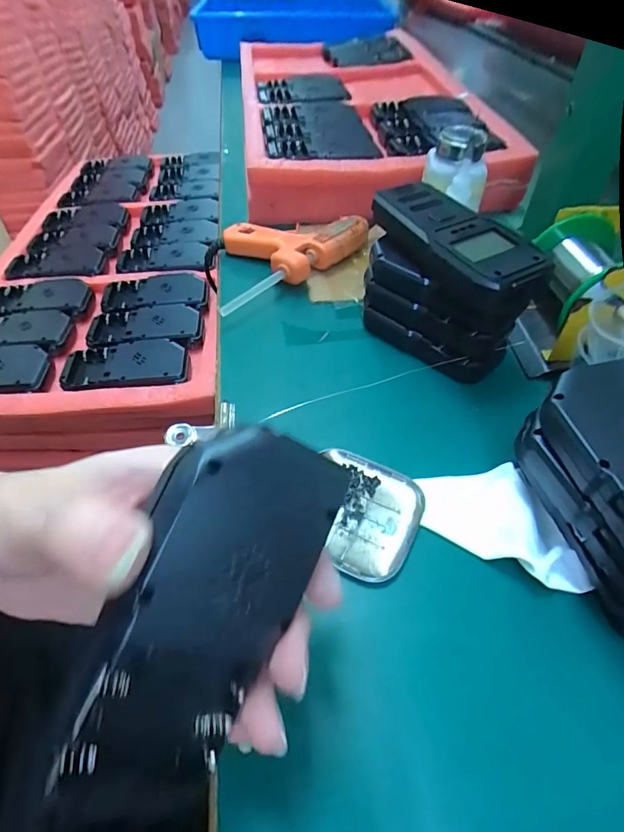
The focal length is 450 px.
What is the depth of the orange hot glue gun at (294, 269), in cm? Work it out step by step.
Opposite edges: (221, 307), (364, 244)
Physical size ≈ 14.9 cm
Size in pixels = √((364 − 221)² + (307 − 244)²) = 156 px
Depth = focal length × physical size ÷ size in pixels = 450 × 14.9 ÷ 156 = 43.0 cm
